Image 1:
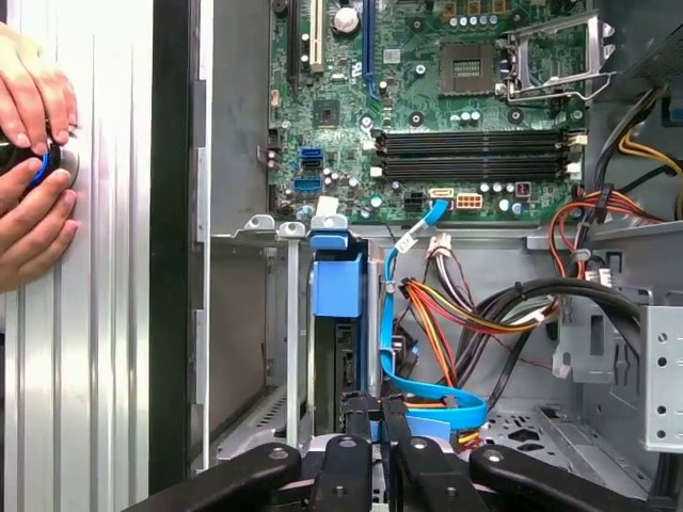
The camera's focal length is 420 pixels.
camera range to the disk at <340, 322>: 8.0 inches.
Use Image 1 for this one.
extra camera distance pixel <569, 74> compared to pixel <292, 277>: 4.2 inches.
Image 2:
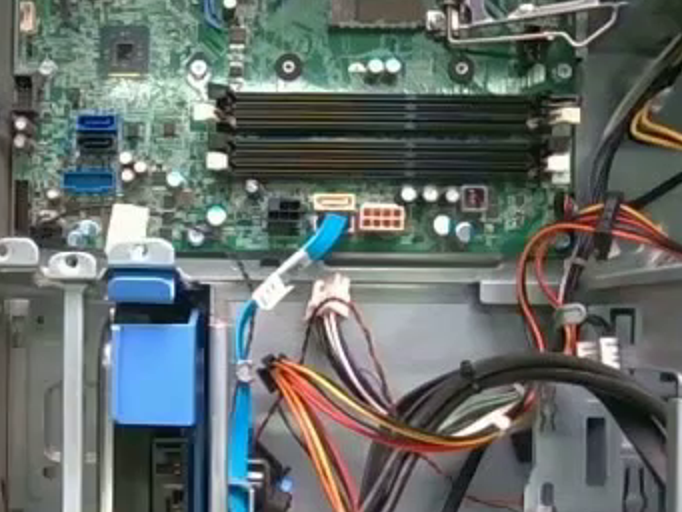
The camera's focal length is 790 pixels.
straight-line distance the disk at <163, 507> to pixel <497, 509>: 8.1 inches.
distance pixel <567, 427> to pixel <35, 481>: 9.0 inches.
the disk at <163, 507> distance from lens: 7.9 inches.
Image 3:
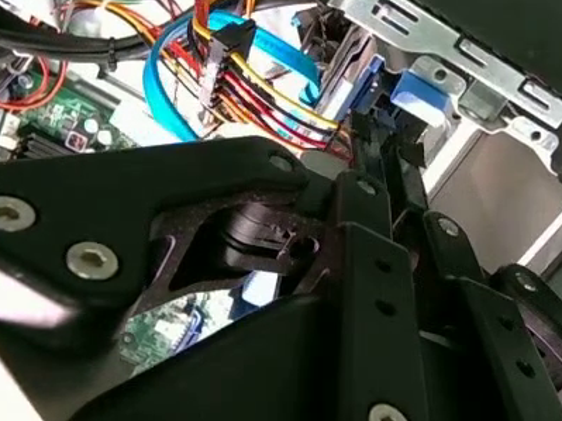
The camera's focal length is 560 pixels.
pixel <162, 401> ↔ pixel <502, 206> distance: 8.5 inches.
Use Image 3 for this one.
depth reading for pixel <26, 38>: 9.7 inches.
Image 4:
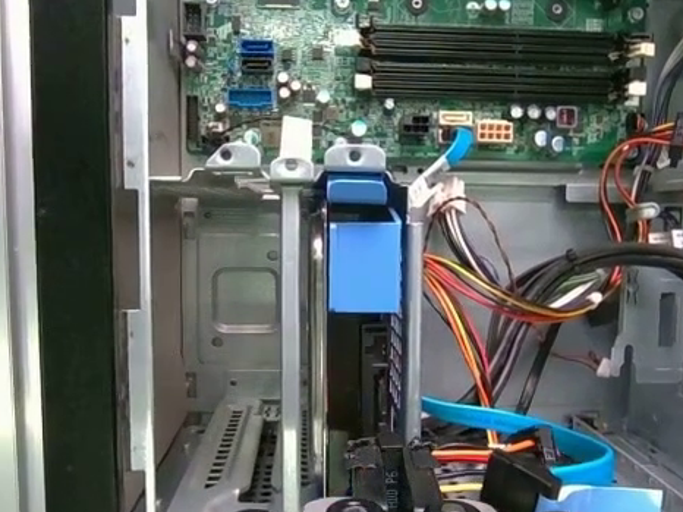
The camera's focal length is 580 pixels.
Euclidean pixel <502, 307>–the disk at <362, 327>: 4.2 inches.
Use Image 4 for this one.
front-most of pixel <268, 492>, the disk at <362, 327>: The disk at <362, 327>.
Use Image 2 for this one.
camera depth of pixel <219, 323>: 8.4 inches.
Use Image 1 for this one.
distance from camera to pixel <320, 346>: 8.0 inches.
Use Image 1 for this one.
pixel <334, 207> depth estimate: 11.5 inches.
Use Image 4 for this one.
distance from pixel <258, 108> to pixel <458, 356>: 6.8 inches.
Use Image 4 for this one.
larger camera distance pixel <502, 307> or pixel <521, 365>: Pixel <521, 365>.
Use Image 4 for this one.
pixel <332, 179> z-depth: 6.5 inches.
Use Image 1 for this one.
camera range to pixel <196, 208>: 7.8 inches.
